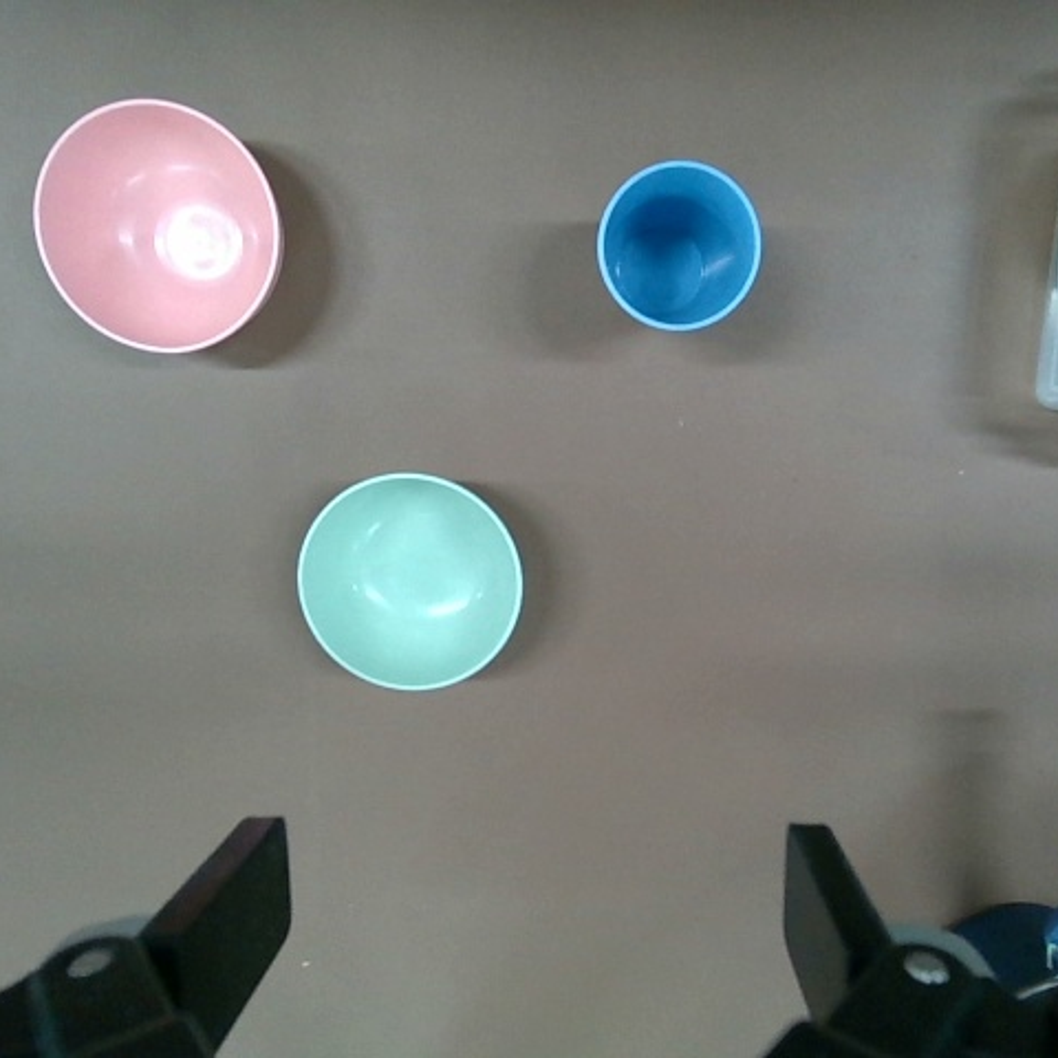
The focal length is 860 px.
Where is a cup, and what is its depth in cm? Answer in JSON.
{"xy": [679, 232], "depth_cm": 51.7}
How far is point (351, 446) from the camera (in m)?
0.55
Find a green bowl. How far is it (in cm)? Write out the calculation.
Pixel: (411, 567)
Endpoints: (298, 581), (521, 581)
Size in pixels = 521 - 298 = 223 px
Actual size ≈ 13.4 cm
Distance = focal length · actual size / size in pixels = 860 · 13.4 / 223 = 51.7 cm
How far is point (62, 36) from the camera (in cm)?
50.0
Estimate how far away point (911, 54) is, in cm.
51.1
